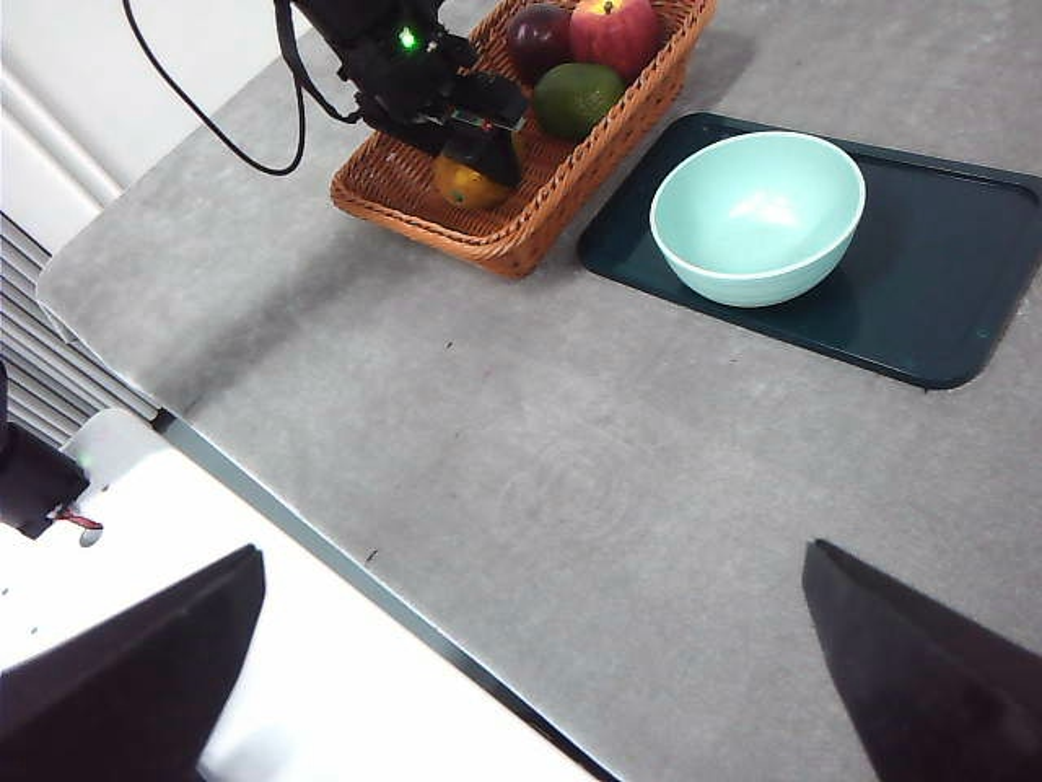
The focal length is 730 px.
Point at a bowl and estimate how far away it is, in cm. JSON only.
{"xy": [756, 212], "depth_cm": 48.6}
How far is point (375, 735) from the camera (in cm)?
38.9
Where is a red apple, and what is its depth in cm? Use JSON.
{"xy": [614, 30], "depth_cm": 54.9}
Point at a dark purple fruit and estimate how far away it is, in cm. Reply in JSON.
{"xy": [538, 33], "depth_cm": 58.9}
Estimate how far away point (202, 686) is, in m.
0.104
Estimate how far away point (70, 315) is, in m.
0.683
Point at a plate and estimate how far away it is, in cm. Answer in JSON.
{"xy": [961, 277], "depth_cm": 42.8}
